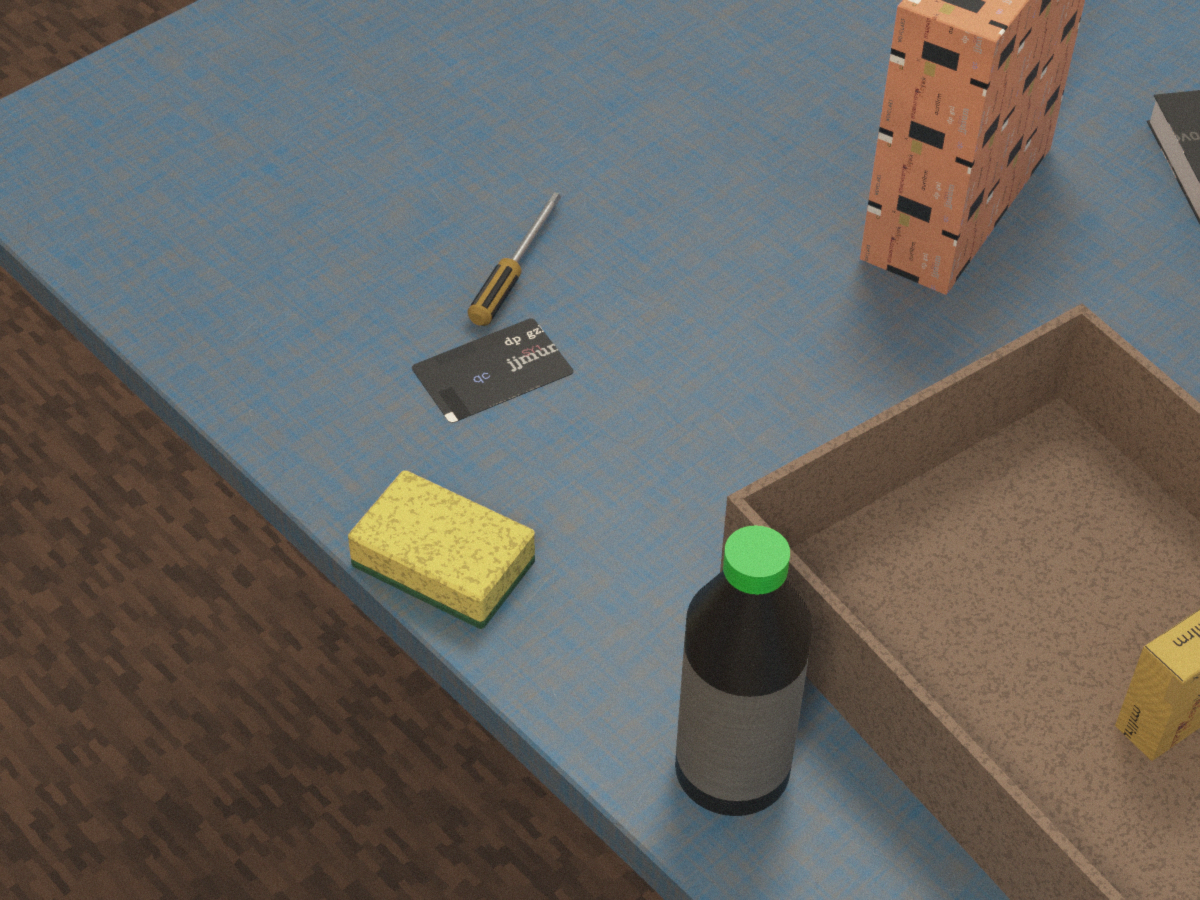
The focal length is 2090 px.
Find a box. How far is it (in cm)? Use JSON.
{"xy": [962, 127], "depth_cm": 123.0}
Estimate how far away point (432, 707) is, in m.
2.071
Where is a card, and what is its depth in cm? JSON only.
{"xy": [491, 370], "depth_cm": 127.9}
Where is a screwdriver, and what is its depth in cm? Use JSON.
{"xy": [507, 272], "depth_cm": 131.3}
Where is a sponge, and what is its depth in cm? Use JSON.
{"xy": [442, 548], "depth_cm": 115.2}
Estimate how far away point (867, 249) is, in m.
1.338
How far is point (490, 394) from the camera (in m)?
1.266
